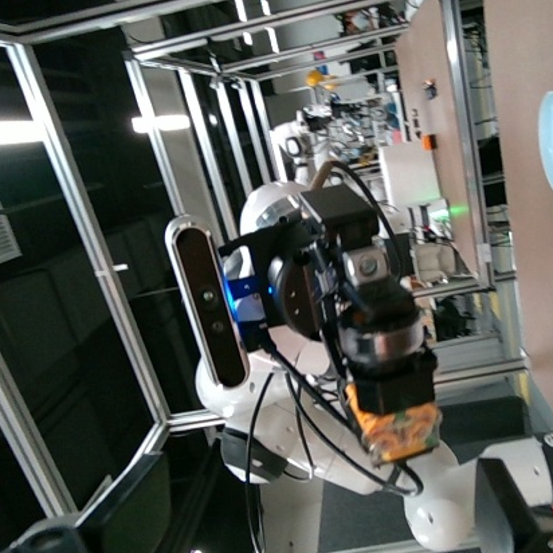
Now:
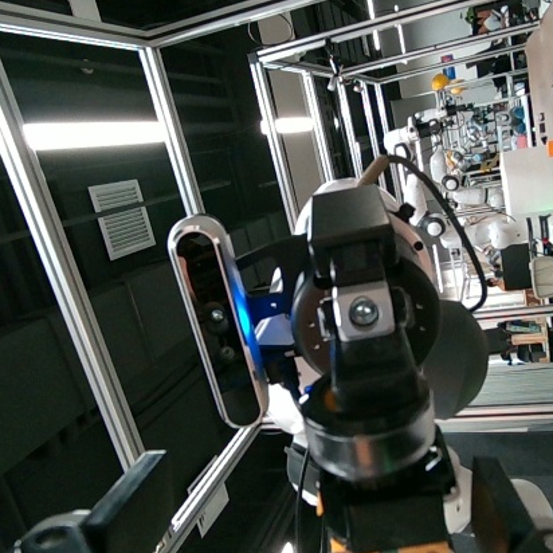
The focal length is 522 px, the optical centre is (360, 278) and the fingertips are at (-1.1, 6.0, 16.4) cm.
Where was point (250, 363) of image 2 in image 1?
[236, 333]
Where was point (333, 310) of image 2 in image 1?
[345, 267]
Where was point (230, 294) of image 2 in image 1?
[220, 277]
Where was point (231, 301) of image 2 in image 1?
[221, 283]
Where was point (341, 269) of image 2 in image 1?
[345, 239]
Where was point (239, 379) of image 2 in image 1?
[227, 348]
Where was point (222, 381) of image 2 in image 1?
[213, 350]
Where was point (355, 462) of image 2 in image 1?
[382, 351]
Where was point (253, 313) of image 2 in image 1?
[233, 293]
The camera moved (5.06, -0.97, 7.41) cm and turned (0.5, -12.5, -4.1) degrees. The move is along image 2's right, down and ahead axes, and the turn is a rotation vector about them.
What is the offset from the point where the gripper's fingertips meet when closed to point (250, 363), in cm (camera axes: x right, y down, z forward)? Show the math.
Same point in image 1: (236, 333)
Lens distortion: small
Without the rotation = (236, 333) rotated by (-0.5, 12.5, 4.1) degrees = (348, 331)
Shift in x = 348 - 250 = 98 px
Pixels from centre = 348 - 360 = -12 px
Depth = (focal length * move right - pixels from centre * move ahead) / shift = (522 * 5.06 - (-12) * 7.41) / 98 = (2641.32 - (-88.92)) / 98 = 2730.24 / 98 = 27.9 cm
Right of the camera = (x - centre x) * depth / focal length = (250 - 360) * 27.9 / 522 = -5.9 cm
Down from the camera = (y - centre y) * depth / focal length = (363 - 278) * 27.9 / 522 = 4.5 cm
Offset = (right, down, depth) - fingertips = (-5.9, 4.5, 27.9) - (-1.1, 6.0, 16.4) = (-4.8, -1.5, 11.5) cm
Between the fingers? no
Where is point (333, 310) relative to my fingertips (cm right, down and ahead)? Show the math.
Same point in image 1: (345, 267)
Lens distortion: small
Without the rotation = (345, 267) rotated by (-0.5, 12.5, 4.1) degrees = (461, 274)
Shift in x = 461 - 333 = 128 px
Pixels from centre = 461 - 360 = 101 px
Depth = (focal length * move right - pixels from centre * move ahead) / shift = (522 * 5.06 - 101 * 7.41) / 128 = (2641.32 - 748.41) / 128 = 1892.91 / 128 = 14.8 cm
Right of the camera = (x - centre x) * depth / focal length = (333 - 360) * 14.8 / 522 = -0.8 cm
Down from the camera = (y - centre y) * depth / focal length = (310 - 278) * 14.8 / 522 = 0.9 cm
Offset = (right, down, depth) - fingertips = (-0.8, 0.9, 14.8) - (-1.1, 6.0, 16.4) = (0.3, -5.1, -1.6) cm
Between the fingers? no
